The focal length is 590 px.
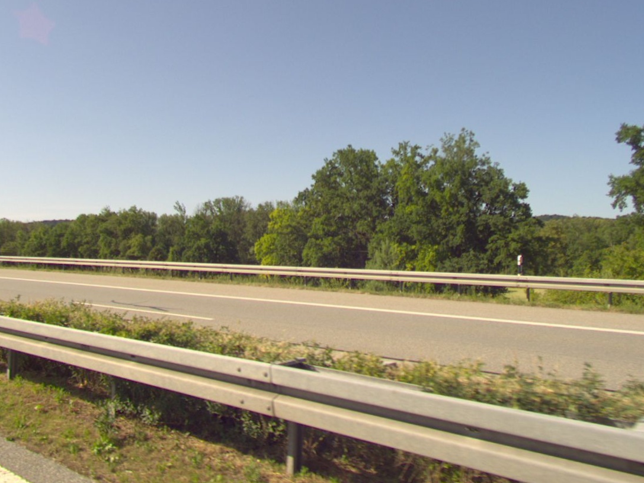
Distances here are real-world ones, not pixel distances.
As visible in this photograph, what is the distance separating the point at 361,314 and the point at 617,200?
50.6m

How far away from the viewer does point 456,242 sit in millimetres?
74882

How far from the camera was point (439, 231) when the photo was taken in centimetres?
8106

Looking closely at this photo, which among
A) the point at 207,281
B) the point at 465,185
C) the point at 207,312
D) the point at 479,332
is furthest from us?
the point at 465,185

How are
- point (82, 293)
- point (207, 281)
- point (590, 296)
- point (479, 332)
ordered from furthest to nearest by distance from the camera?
1. point (207, 281)
2. point (82, 293)
3. point (590, 296)
4. point (479, 332)

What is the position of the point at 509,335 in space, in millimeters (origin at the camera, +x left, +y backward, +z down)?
(-3381, -11029, 1649)

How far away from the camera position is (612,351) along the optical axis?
9.50 metres

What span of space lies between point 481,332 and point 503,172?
72560 millimetres

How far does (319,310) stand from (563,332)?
584 cm

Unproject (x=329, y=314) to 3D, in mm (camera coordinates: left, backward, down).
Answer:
(-151, -14037, 1676)

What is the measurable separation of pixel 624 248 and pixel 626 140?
43.5 metres

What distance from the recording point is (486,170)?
80935 millimetres

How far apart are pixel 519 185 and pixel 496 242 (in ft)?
35.0

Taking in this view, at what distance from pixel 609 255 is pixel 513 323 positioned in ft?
31.7

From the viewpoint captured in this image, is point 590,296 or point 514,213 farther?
point 514,213

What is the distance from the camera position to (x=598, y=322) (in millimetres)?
12638

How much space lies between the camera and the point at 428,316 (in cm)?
1388

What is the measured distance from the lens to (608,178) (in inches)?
2309

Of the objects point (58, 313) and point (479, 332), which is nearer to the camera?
point (479, 332)

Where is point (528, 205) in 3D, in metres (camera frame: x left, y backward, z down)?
(-26.94, -79.44, -4.63)

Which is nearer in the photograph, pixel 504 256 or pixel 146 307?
pixel 146 307

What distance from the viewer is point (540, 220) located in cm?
7668

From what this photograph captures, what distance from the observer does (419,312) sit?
1447 cm
